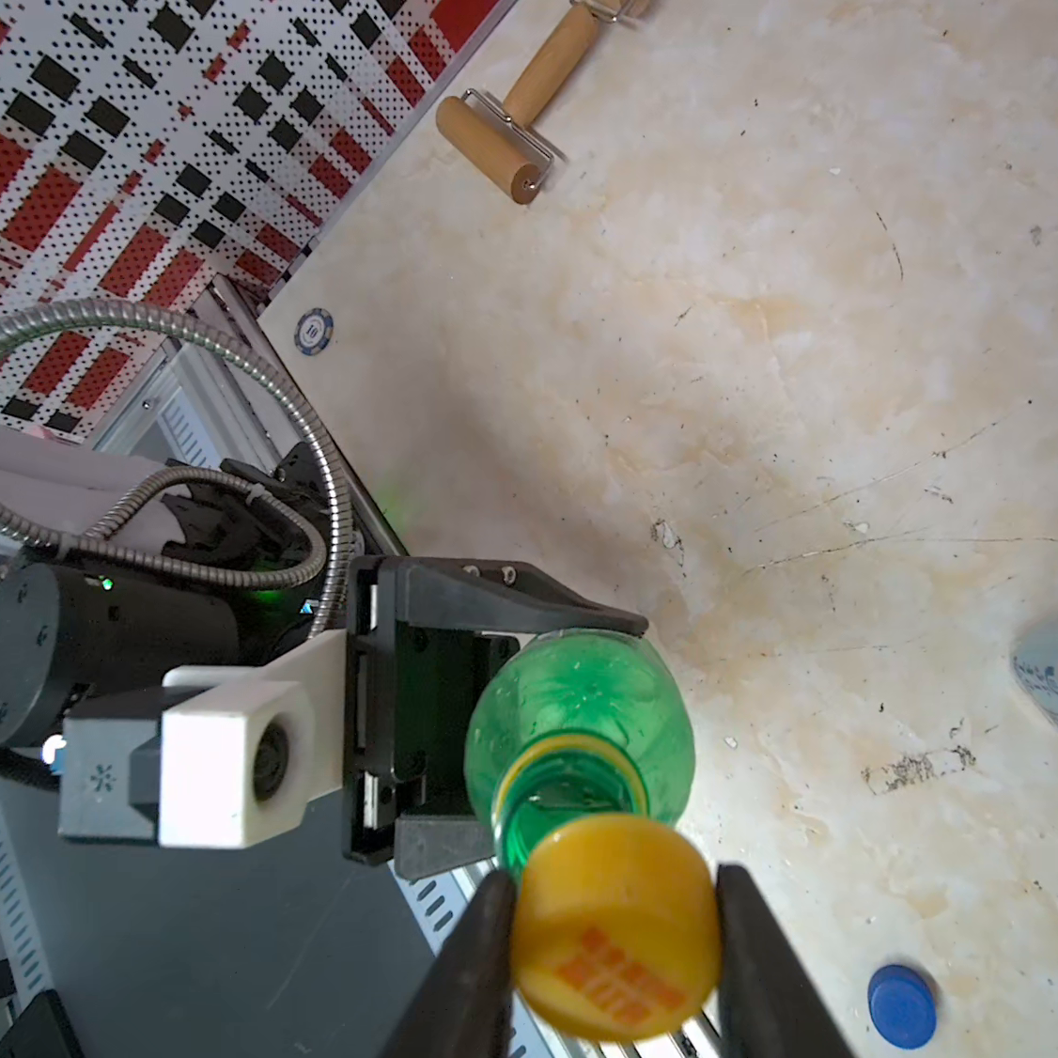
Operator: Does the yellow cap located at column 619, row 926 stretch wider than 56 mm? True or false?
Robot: false
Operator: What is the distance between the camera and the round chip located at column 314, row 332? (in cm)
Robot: 54.8 cm
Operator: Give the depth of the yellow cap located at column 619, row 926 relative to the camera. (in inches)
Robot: 3.2 in
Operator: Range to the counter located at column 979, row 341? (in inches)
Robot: 14.4 in
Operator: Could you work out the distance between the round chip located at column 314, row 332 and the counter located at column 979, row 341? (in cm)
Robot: 51.1 cm
